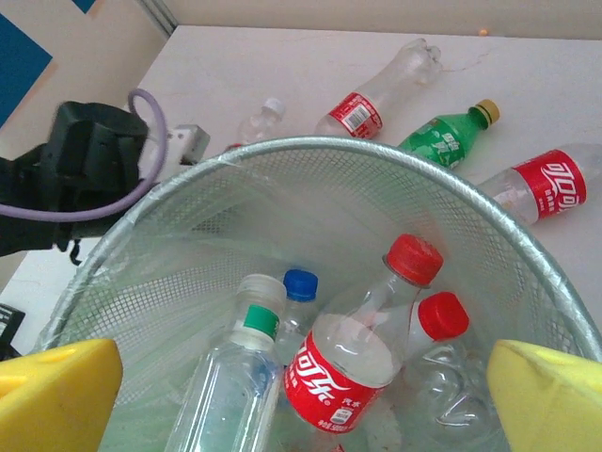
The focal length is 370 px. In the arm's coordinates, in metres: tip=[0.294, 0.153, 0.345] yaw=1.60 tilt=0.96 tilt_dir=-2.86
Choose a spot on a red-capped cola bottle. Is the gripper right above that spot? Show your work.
Red-capped cola bottle: at (339, 377)
Spot straight below the gripper: (385, 383)
Offset right in the image ≈ -0.026 m
Offset up in the image ≈ 0.004 m
Image right, in the arm's axes = (cos(yaw), sin(yaw)) = (cos(1.60), sin(1.60)) = (-0.029, 1.000)
Image up, in the arm's axes = (-sin(yaw), cos(yaw)) = (-1.000, -0.029)
Move = offset right * image right + offset up * image up = -0.026 * (-0.029, 1.000) + 0.004 * (-1.000, -0.029) = (-0.003, -0.026) m
New position = tip + move = (0.294, 0.153) + (-0.003, -0.026) = (0.291, 0.127) m
Length of the move = sqrt((-0.003)^2 + (-0.026)^2) = 0.026 m
Lined up (within 0.02 m)? 0.026 >= 0.02, so no
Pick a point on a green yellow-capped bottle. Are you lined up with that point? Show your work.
Green yellow-capped bottle: at (447, 137)
Spot straight below the gripper: (385, 383)
Offset right in the image ≈ 0.074 m
Offset up in the image ≈ 0.256 m
Image right, in the arm's axes = (cos(yaw), sin(yaw)) = (cos(1.60), sin(1.60)) = (-0.029, 1.000)
Image up, in the arm's axes = (-sin(yaw), cos(yaw)) = (-1.000, -0.029)
Move = offset right * image right + offset up * image up = 0.074 * (-0.029, 1.000) + 0.256 * (-1.000, -0.029) = (-0.258, 0.067) m
New position = tip + move = (0.294, 0.153) + (-0.258, 0.067) = (0.036, 0.220) m
Length of the move = sqrt((-0.258)^2 + 0.067^2) = 0.267 m
Lined up (within 0.02 m)? 0.267 >= 0.02, so no
